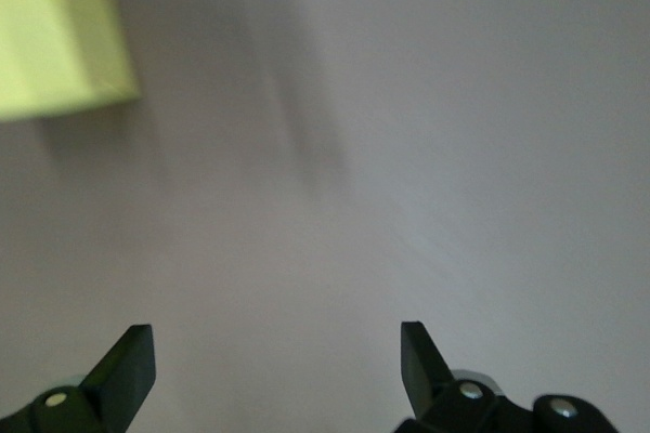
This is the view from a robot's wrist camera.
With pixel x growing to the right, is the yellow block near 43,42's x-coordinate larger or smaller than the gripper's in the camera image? smaller
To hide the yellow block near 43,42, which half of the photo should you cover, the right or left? left
